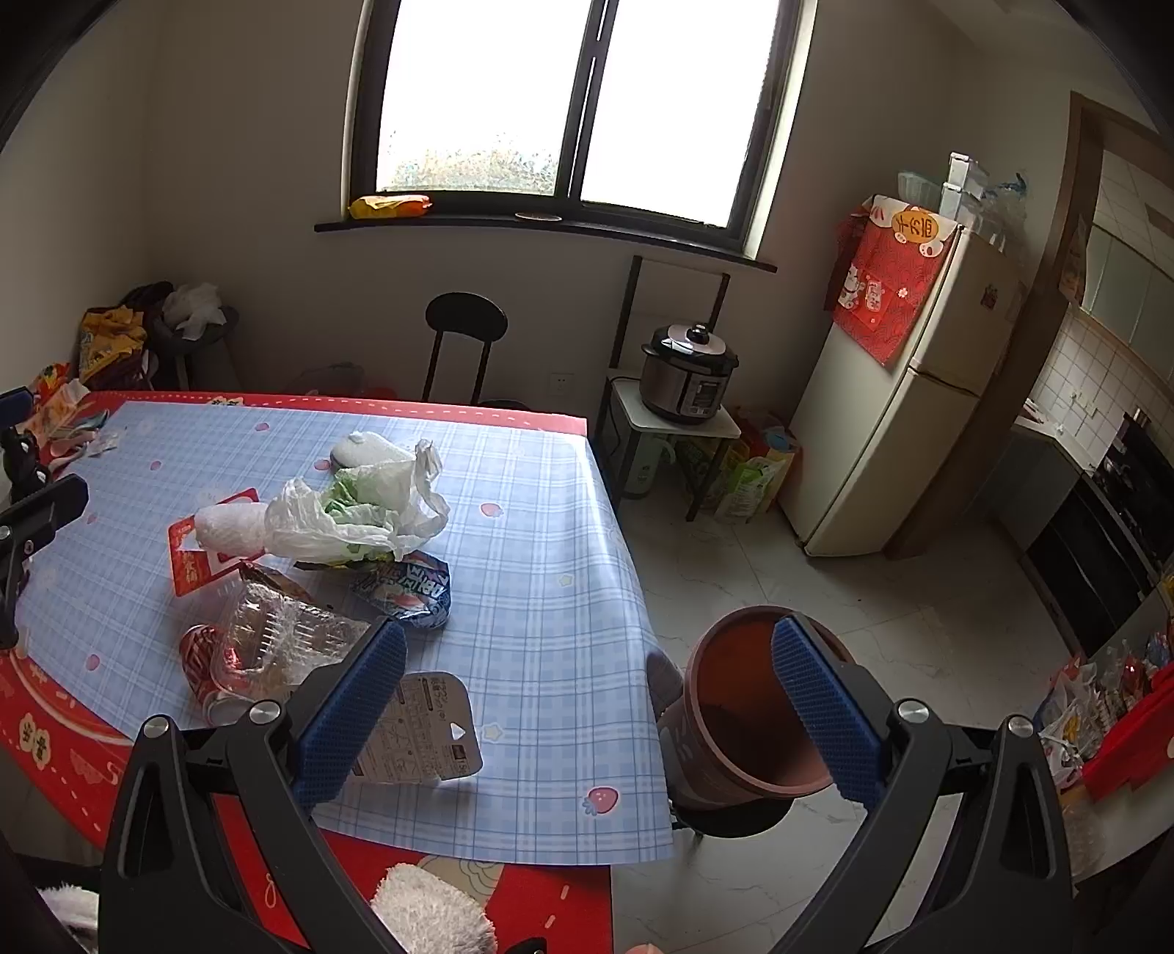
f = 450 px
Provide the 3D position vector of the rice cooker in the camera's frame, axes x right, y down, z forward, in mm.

(298, -336, 1264)

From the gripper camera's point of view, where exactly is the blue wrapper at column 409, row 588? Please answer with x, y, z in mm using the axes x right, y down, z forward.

(-185, 106, 444)

